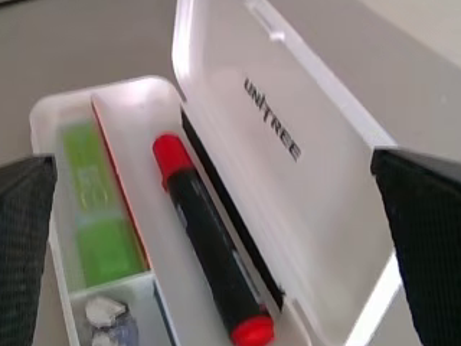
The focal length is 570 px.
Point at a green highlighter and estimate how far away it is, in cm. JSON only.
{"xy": [107, 238], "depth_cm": 25.3}
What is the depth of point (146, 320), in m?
0.236
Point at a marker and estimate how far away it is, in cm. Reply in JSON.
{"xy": [251, 327], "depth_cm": 21.4}
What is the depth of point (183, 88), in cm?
31.8
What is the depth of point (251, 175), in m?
0.265
